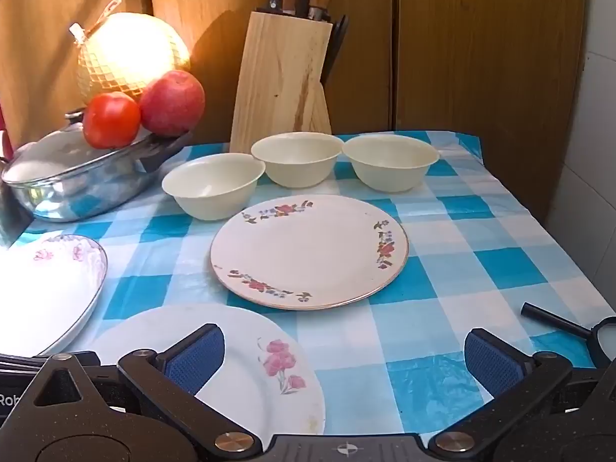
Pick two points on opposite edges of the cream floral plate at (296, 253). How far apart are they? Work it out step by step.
True size ≈ 17.1 cm
Opposite edges: (210, 258), (408, 246)
Apparent size = sqrt((408 - 210)^2 + (258 - 246)^2) = 198 px
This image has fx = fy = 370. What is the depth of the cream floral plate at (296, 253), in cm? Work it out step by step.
Distance from the camera = focal length * true size / apparent size = 370 * 17.1 / 198 = 32.0 cm
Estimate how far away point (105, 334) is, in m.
0.223
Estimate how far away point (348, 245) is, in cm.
34.3
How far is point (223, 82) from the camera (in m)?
0.521
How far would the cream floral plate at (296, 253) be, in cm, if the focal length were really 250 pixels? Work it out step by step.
Distance from the camera = focal length * true size / apparent size = 250 * 17.1 / 198 = 21.6 cm
